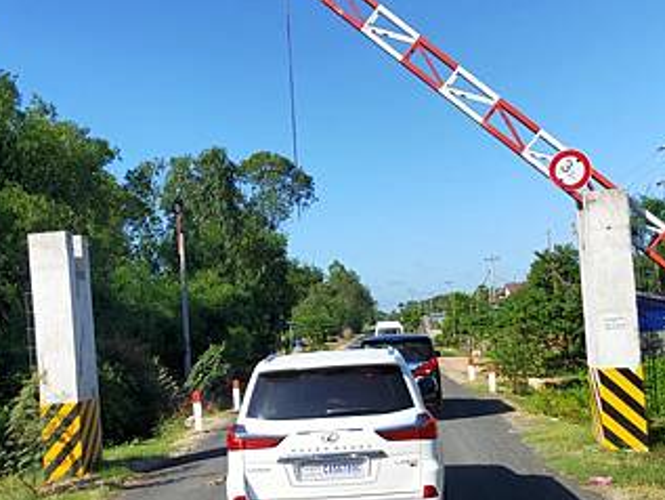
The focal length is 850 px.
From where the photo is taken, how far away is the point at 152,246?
55383mm

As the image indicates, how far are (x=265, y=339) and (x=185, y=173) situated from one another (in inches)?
504

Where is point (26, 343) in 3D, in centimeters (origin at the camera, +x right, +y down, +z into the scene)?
(-831, 255, 2297)

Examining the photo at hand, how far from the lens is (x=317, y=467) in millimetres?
6648

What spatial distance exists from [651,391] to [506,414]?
175 inches

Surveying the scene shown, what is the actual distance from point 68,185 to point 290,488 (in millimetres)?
20142

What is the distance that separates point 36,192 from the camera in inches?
953

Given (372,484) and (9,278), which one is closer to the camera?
(372,484)

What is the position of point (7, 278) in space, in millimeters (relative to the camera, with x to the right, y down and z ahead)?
(-9297, 826, 24287)

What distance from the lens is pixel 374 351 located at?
7385mm

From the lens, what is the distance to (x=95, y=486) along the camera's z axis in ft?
40.6

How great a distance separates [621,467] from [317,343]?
68010 mm

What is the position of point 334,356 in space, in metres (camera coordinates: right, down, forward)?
(0.02, 0.91, 7.24)

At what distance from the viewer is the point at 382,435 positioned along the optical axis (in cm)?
662

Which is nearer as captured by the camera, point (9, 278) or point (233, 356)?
point (9, 278)

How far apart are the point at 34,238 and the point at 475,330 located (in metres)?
42.5

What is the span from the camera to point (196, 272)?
49.7 m

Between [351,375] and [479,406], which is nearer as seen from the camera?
[351,375]

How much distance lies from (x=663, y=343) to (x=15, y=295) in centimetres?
1955

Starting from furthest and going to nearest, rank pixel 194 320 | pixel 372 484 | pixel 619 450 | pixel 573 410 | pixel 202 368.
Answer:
pixel 194 320 → pixel 202 368 → pixel 573 410 → pixel 619 450 → pixel 372 484

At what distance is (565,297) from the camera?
2908cm

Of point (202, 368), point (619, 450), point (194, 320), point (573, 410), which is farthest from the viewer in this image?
point (194, 320)

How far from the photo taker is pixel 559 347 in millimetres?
30347
